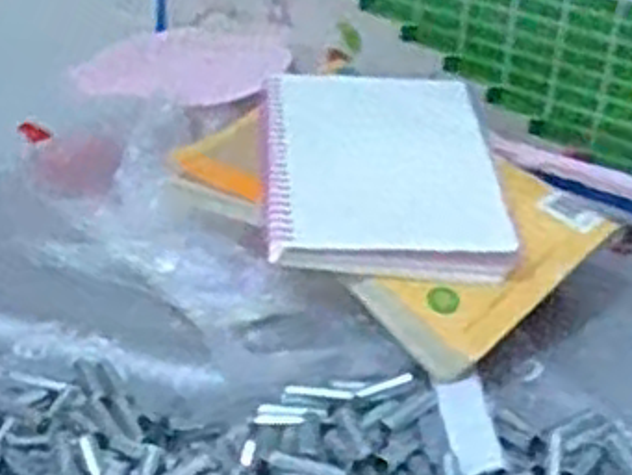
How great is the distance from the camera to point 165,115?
804mm

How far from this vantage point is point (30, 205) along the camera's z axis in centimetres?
78.4

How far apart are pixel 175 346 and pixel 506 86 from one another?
327mm

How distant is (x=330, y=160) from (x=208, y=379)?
6.38 inches

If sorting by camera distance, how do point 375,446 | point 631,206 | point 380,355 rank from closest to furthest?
point 375,446 < point 380,355 < point 631,206

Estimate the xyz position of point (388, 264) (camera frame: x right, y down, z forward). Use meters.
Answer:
(0.042, 0.016, 0.654)

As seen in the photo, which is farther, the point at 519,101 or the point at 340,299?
the point at 519,101

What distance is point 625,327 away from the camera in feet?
2.368

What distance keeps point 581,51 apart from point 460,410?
12.05 inches

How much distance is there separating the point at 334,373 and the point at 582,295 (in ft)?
0.656

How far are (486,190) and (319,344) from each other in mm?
144

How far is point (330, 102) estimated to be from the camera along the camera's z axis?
2.586 ft

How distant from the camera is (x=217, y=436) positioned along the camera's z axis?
24.24 inches

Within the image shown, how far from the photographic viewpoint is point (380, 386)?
647mm

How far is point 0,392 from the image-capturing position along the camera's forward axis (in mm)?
639

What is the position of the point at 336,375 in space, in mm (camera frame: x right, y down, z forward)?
(12, 81, 654)

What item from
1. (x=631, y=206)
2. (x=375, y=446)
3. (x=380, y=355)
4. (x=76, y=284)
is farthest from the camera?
(x=631, y=206)

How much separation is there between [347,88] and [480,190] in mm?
149

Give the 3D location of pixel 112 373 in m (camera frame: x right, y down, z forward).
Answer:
(-0.119, 0.080, 0.665)

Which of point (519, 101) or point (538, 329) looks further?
point (519, 101)

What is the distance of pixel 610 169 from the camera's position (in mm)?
795

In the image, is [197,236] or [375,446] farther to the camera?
[197,236]

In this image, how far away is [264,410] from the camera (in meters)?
0.635
